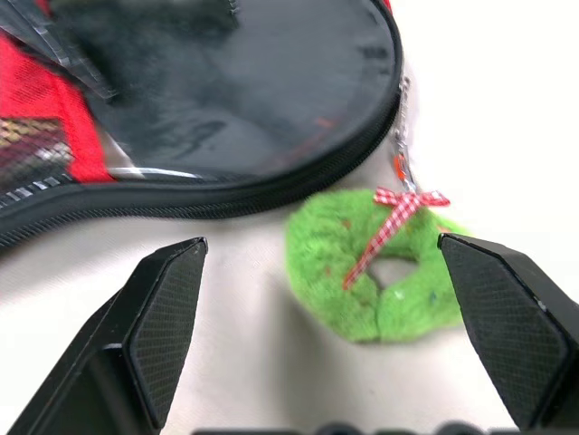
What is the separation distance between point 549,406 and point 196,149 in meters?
0.12

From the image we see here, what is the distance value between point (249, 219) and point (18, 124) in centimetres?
9.2

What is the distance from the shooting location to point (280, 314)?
0.428ft

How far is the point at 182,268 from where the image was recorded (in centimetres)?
8.5

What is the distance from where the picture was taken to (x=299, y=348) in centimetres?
12.6

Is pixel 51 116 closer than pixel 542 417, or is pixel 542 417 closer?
pixel 542 417

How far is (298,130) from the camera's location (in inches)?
5.58

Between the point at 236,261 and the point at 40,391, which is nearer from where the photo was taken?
the point at 40,391

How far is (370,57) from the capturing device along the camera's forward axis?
0.16 m

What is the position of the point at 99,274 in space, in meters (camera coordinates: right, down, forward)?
(-0.069, 0.021, 0.132)

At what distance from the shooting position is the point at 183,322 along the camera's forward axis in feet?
0.28

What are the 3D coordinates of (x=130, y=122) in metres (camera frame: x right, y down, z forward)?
(-0.059, -0.037, 0.136)

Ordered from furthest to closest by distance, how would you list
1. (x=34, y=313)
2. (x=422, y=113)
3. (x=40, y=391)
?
1. (x=422, y=113)
2. (x=34, y=313)
3. (x=40, y=391)

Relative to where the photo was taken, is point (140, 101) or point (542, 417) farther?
point (140, 101)

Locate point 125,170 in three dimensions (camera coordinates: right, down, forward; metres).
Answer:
(-0.057, -0.017, 0.126)

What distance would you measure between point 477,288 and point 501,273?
0.01 m

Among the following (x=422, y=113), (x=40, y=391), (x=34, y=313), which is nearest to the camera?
(x=40, y=391)

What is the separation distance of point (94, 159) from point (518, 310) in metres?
0.14

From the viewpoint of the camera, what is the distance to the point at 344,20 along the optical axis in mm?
170

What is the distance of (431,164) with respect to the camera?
0.17 m

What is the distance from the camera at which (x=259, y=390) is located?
4.72 inches

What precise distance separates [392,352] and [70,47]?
0.16m

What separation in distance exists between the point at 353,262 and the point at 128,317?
0.08 m
